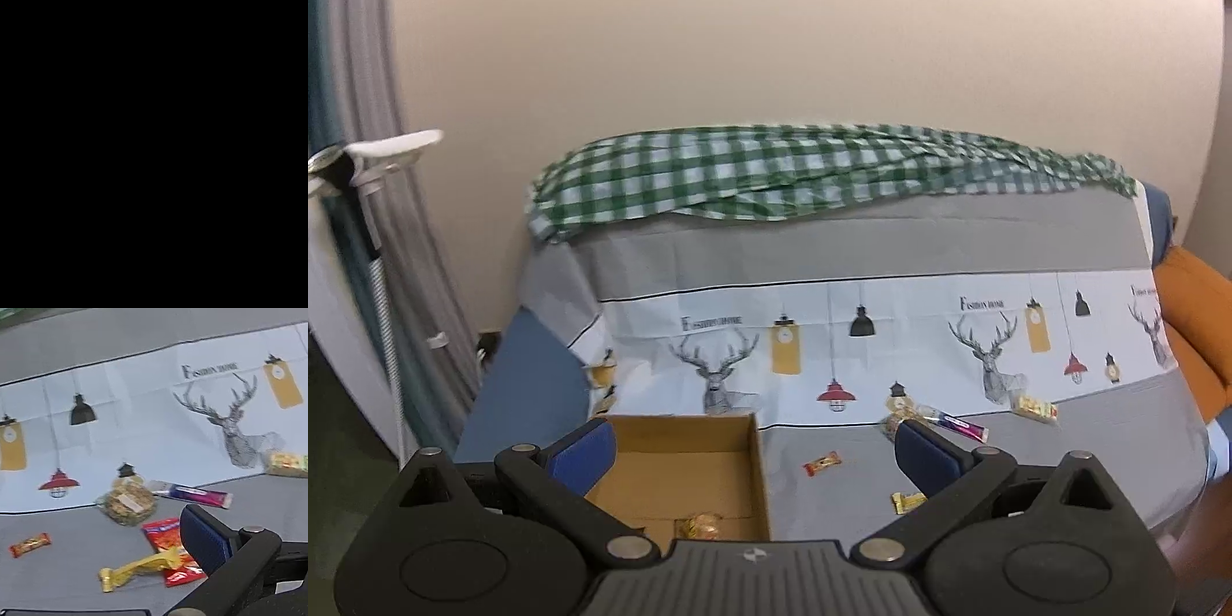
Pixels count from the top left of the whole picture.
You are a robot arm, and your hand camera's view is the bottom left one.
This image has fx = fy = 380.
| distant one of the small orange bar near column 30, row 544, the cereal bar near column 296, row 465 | cereal bar |
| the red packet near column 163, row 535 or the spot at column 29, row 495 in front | red packet near column 163, row 535 |
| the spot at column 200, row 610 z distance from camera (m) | 0.065 |
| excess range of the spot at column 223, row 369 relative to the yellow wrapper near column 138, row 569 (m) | 0.268 |
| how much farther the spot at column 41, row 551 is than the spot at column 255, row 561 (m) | 0.498 |
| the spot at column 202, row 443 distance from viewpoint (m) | 0.751 |
